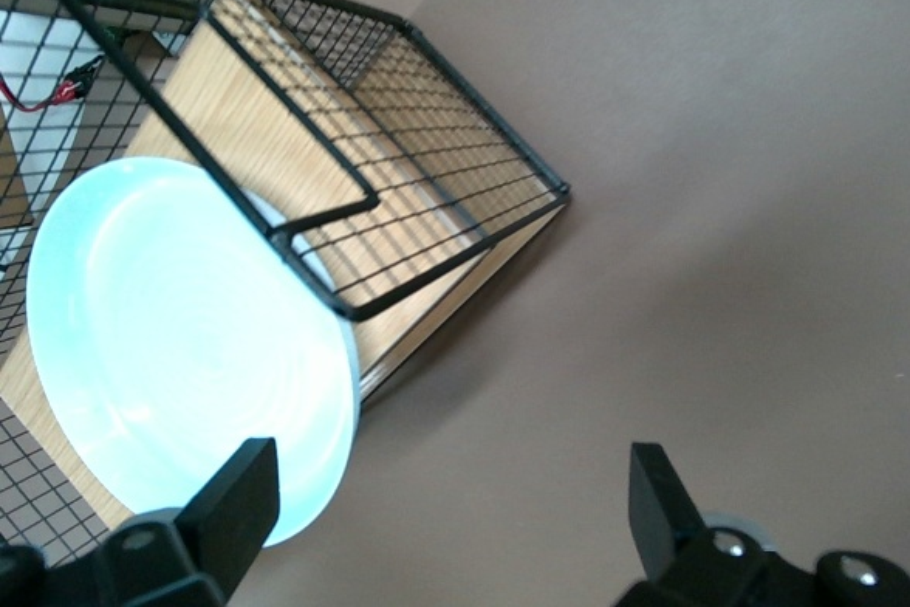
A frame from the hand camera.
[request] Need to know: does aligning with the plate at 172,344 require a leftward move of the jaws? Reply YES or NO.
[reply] YES
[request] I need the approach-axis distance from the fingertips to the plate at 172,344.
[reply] I'd say 12.4 cm.
